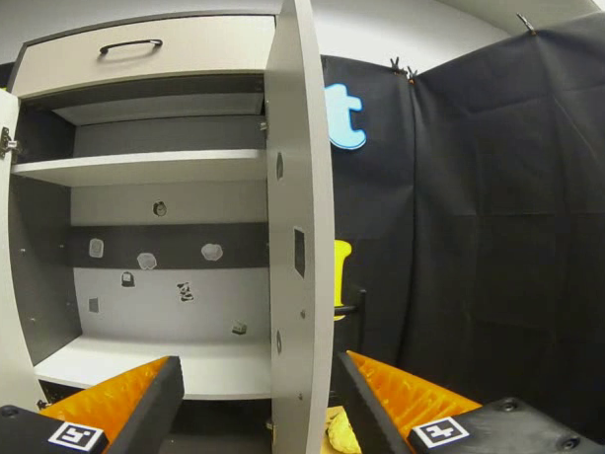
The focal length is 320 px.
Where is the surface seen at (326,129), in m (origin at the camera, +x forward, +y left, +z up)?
(0.211, -0.018, 0.076)

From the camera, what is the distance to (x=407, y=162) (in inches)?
42.46

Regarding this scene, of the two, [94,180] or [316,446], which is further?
[94,180]

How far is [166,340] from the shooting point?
2.239ft

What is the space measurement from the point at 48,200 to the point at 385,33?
4.639 feet

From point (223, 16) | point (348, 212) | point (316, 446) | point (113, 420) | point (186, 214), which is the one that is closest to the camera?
point (113, 420)

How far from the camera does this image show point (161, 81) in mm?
418

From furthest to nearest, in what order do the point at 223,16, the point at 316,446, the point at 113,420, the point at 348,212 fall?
the point at 348,212
the point at 223,16
the point at 316,446
the point at 113,420

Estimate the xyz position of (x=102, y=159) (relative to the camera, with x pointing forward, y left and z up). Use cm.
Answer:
(39.8, 29.9, 11.6)

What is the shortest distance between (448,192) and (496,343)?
587 millimetres

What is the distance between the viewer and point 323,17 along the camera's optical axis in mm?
1037

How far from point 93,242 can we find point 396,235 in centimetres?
93.5

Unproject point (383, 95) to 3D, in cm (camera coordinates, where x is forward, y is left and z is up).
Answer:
(105.1, -31.4, 54.2)

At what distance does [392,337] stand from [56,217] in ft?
3.78

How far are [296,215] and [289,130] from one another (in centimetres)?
8.8

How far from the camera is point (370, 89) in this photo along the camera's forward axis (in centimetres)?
103.5

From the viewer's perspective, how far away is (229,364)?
1.906 ft

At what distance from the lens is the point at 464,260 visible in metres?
0.94

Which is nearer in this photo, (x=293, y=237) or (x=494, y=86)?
(x=293, y=237)

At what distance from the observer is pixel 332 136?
97.4 centimetres

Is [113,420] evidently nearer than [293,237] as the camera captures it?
Yes

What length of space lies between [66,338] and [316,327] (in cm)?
64.8

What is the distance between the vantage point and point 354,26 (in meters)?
1.07
